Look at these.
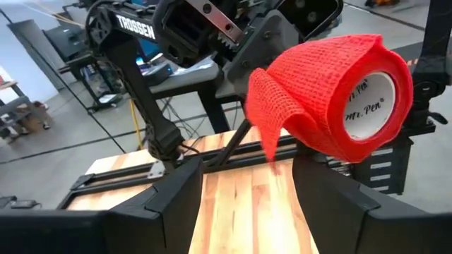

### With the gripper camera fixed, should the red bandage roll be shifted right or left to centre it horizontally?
left

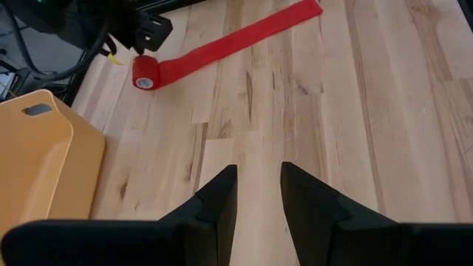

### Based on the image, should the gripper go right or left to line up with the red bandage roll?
left

